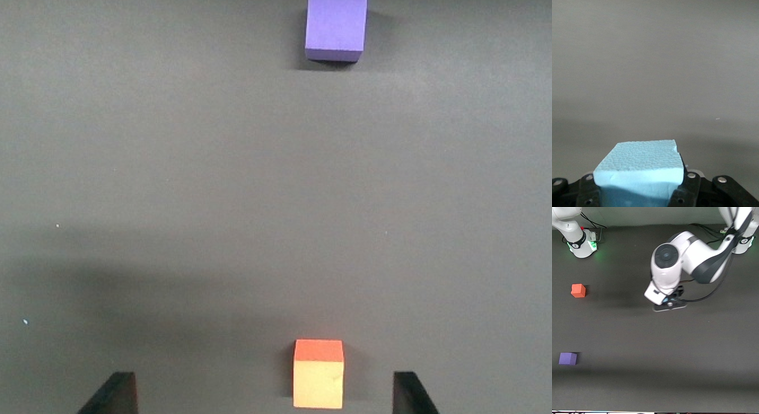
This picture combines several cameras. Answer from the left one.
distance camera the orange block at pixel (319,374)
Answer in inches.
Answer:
The orange block at pixel (319,374) sits about 20.2 inches away.
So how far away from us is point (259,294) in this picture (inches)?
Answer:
It's about 22.3 inches away.
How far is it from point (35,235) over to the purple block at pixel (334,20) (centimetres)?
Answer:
Close to 46.5 centimetres.
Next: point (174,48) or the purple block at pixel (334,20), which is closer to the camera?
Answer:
It looks like the purple block at pixel (334,20) is nearer.
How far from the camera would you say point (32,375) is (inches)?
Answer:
24.2 inches from the camera.
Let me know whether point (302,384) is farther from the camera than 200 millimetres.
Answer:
yes
